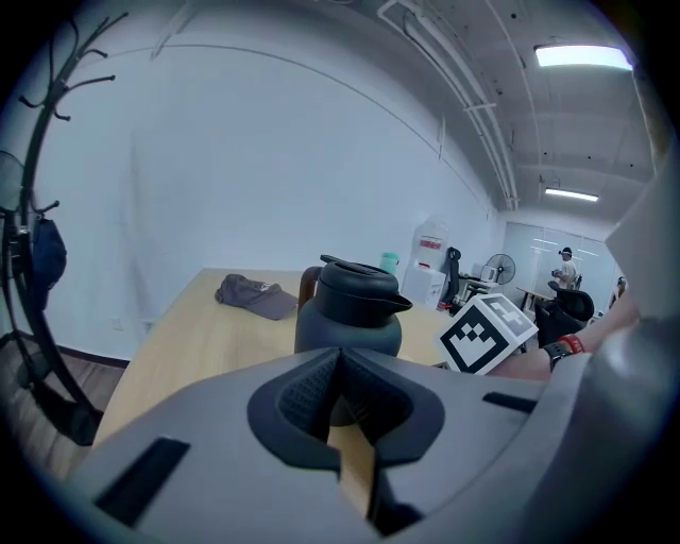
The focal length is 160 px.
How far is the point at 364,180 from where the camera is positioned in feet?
3.472

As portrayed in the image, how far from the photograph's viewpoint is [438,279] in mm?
1353

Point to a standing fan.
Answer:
(497,267)

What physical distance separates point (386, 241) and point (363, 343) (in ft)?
4.074

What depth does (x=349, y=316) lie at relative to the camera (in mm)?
158

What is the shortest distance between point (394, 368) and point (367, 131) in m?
1.397

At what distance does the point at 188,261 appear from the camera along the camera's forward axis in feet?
2.220

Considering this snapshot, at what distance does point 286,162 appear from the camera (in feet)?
2.590

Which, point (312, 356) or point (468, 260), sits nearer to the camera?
point (312, 356)

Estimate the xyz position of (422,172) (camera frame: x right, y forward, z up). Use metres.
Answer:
(0.813, 1.332, 0.945)

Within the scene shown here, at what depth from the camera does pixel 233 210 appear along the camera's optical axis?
73.4 centimetres

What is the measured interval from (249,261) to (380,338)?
2.906ft

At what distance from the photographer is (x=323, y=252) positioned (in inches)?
41.27

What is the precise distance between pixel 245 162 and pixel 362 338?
0.981m

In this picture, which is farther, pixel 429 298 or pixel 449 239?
pixel 449 239

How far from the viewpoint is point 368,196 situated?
110.5 cm

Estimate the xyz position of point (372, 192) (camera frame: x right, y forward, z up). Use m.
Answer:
(0.248, 1.115, 0.568)

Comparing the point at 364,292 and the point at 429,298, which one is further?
the point at 429,298
